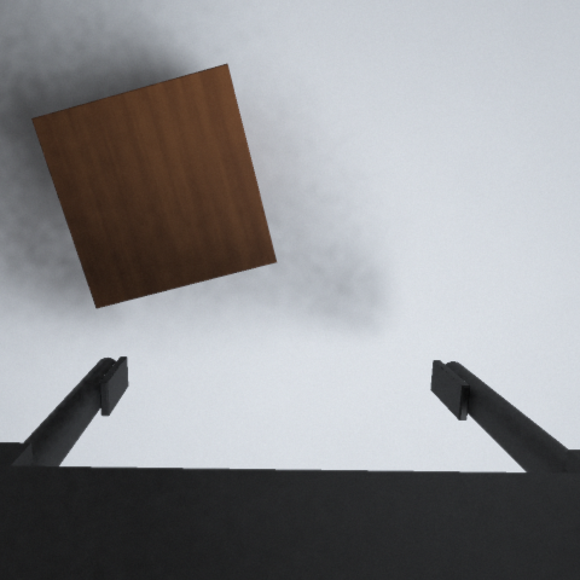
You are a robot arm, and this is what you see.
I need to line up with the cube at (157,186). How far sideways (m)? 0.035 m to the left
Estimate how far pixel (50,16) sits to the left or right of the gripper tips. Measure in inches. 3.2 in to the left
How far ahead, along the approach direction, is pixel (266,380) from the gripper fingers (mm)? 37 mm
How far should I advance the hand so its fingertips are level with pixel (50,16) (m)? 0.033 m
